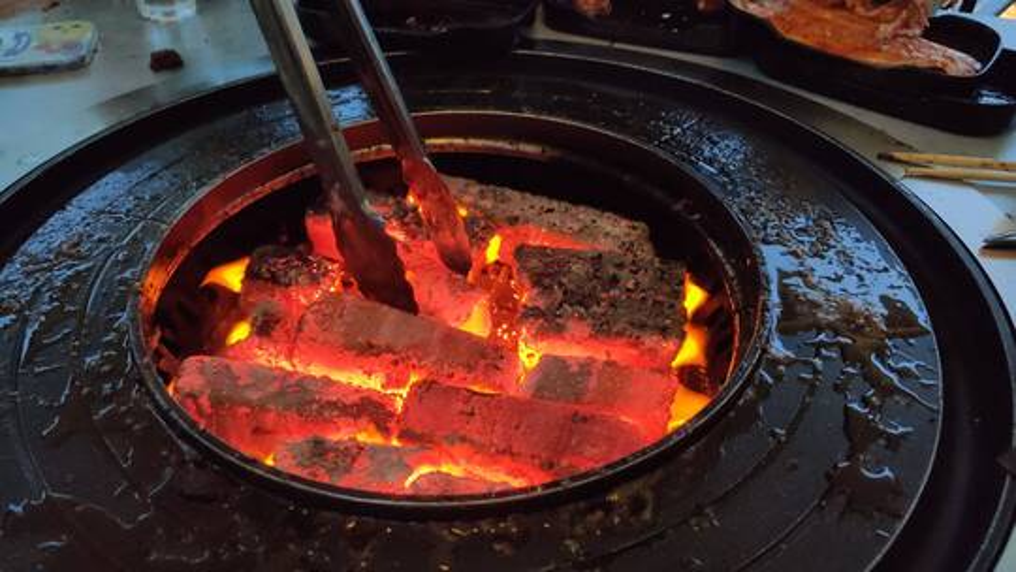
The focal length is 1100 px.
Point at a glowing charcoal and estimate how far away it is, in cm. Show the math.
Location: (516, 428)
Edges: (403, 409), (644, 444)
Size in the image = sqrt((644 - 403)**2 + (444 - 409)**2) = 244 px
Actual size ~ 10.1 cm
Depth = focal length * actual size / size in the image = 1100 * 10.1 / 244 = 45.5 cm
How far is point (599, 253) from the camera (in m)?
0.546
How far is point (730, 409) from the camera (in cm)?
43.0
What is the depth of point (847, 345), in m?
0.458
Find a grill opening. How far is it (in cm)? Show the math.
Location: (452, 358)
Edges: (147, 341), (757, 313)
Size in the image = sqrt((757 - 147)**2 + (341 - 313)**2) = 611 px
Actual size ~ 28.5 cm
Depth = focal length * actual size / size in the image = 1100 * 28.5 / 611 = 51.3 cm
